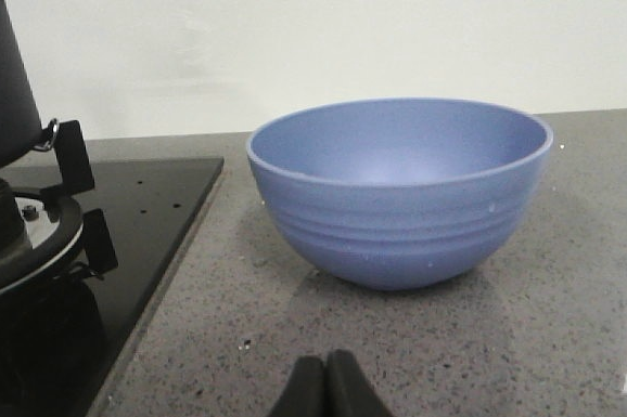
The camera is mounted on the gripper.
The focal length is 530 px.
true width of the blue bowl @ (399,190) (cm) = 12
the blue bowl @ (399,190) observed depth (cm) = 20
